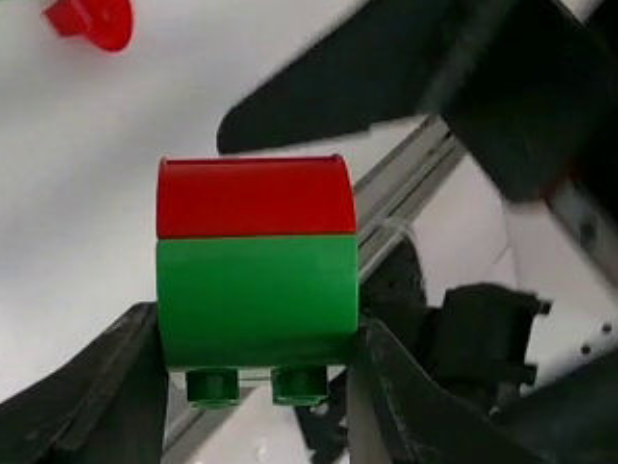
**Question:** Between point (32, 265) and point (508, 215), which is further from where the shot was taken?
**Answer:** Point (508, 215).

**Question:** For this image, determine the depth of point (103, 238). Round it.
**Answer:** 44 cm.

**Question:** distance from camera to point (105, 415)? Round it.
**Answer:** 10 cm.

